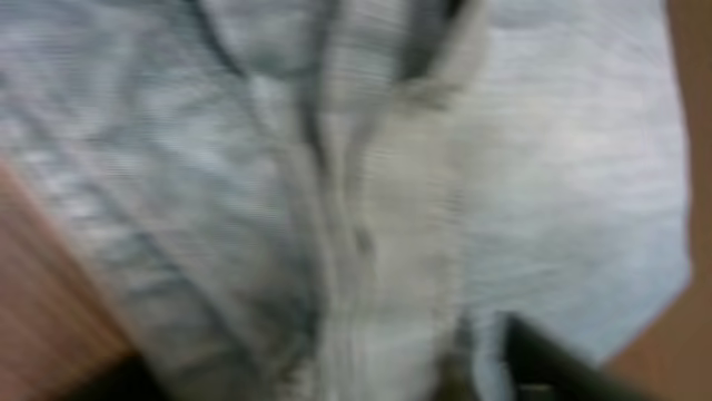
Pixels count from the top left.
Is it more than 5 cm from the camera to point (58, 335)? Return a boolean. true
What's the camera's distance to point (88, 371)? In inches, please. 5 in, roughly.
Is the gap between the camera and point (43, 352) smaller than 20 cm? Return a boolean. true
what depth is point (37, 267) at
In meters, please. Looks like 0.12 m.
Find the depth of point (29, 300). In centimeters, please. Maybe 12 cm.
